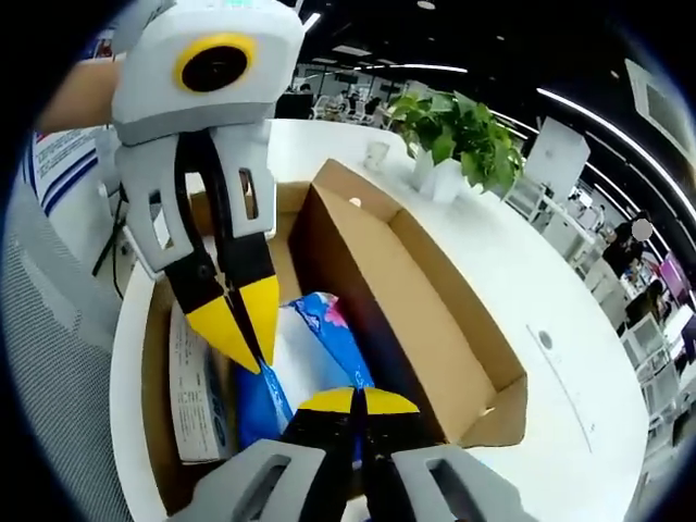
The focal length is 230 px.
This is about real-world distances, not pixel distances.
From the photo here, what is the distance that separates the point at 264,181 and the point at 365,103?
569.9 centimetres

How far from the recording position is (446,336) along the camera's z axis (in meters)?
0.200

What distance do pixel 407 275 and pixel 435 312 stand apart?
4.9 centimetres

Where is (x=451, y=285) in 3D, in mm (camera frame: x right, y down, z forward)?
(114, 7, 266)

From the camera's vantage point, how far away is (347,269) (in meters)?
0.182

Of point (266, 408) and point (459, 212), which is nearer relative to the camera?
point (266, 408)

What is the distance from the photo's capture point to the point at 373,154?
0.591 metres

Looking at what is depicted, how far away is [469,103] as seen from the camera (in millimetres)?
334

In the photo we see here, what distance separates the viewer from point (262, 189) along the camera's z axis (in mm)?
98

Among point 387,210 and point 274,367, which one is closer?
point 274,367

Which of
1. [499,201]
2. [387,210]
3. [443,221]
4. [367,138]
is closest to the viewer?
[387,210]

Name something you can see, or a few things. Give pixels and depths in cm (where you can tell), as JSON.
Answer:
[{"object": "white table", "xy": [566, 315]}, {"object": "white booklet", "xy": [190, 381], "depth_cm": 10.3}]

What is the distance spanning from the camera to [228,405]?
0.131 meters

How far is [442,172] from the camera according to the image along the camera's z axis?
0.498 metres

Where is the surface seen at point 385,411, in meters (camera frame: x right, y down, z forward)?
(0.011, 0.052, 0.080)

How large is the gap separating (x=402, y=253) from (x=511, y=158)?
0.420 metres

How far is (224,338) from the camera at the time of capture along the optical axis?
0.090 metres

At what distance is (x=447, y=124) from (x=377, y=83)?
240.54 inches
